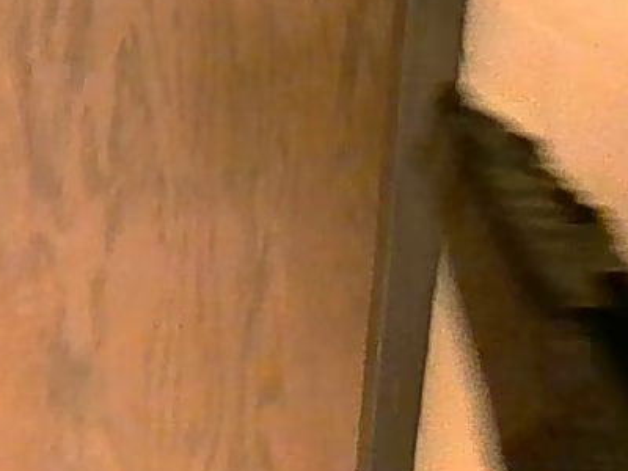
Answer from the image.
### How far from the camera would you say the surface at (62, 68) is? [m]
0.480 meters

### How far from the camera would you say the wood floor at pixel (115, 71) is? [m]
0.489 meters

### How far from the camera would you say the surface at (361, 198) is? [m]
0.562 meters

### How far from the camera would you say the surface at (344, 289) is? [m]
0.590 meters

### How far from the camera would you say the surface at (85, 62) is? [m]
0.483 meters

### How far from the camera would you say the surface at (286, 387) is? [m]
0.615 meters

